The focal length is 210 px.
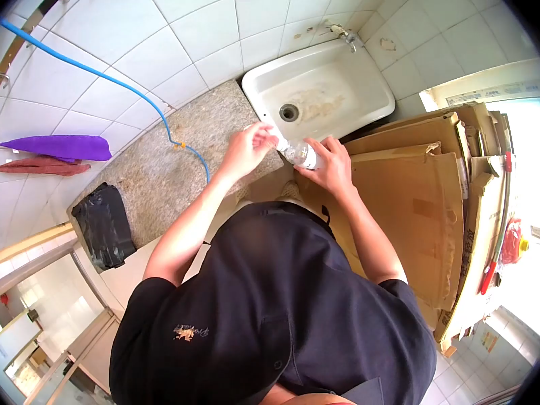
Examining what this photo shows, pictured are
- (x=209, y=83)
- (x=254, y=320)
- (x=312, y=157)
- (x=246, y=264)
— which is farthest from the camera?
(x=209, y=83)

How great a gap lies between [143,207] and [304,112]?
830 mm

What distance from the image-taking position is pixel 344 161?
0.442 meters

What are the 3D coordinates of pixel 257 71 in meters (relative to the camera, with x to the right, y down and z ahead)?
(-0.039, -0.496, 0.668)

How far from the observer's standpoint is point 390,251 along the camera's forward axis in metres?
0.403

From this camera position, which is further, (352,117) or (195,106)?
(352,117)

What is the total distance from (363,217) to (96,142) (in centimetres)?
77.0

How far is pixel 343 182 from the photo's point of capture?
450 mm

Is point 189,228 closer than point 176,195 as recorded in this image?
Yes

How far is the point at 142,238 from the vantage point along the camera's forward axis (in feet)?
2.515

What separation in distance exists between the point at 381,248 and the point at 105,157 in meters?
0.814

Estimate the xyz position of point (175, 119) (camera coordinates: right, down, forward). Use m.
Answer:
(-0.359, -0.326, 0.691)

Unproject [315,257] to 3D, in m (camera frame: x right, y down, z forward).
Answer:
(0.073, 0.088, 0.317)

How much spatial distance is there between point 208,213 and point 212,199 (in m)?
0.031

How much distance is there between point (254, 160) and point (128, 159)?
64.0 cm

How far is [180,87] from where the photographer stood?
21.92 inches

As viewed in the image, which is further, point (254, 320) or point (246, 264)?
point (246, 264)

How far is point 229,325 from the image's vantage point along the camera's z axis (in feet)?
0.633

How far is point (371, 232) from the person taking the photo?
42.3cm

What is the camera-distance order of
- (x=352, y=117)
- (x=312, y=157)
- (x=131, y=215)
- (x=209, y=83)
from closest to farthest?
(x=312, y=157), (x=209, y=83), (x=131, y=215), (x=352, y=117)

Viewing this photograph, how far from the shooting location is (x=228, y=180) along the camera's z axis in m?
0.406

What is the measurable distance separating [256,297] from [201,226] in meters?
0.214

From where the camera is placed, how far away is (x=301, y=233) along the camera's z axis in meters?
0.383
